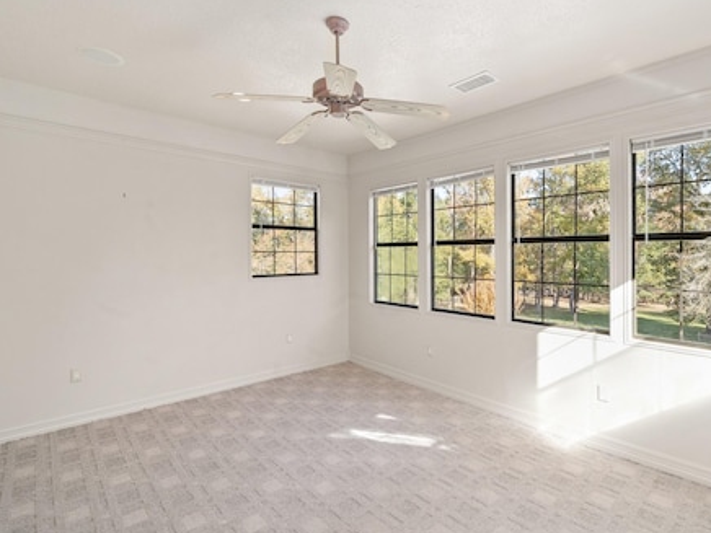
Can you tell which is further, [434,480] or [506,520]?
[434,480]

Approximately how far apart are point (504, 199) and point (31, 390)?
426cm

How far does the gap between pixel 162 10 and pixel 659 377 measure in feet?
12.5

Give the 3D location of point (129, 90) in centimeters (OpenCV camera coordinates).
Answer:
(-178, -143, 377)

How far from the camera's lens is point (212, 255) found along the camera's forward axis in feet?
15.5

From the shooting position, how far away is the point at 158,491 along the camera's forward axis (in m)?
2.83

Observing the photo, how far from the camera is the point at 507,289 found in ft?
12.2

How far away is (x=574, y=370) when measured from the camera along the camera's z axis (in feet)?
10.4

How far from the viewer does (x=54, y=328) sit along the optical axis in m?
3.96

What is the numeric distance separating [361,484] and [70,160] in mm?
3557

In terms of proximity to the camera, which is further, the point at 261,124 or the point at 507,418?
the point at 261,124

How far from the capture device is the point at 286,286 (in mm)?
5262

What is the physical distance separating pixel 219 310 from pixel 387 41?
10.8 feet

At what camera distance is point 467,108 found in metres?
3.70

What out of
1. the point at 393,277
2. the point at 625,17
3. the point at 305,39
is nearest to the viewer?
the point at 625,17

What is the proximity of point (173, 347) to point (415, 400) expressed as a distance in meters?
2.44

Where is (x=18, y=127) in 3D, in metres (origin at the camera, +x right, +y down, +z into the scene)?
(-2.60, -1.10, 3.80)

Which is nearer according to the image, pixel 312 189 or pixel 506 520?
pixel 506 520

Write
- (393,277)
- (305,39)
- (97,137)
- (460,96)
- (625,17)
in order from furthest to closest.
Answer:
(393,277) → (97,137) → (460,96) → (305,39) → (625,17)

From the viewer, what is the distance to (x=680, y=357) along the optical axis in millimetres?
2556

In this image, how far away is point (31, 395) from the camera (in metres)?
3.88

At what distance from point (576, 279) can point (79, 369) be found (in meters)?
4.29

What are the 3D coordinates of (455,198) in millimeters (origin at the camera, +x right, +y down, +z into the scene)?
(1082, -722, 4372)
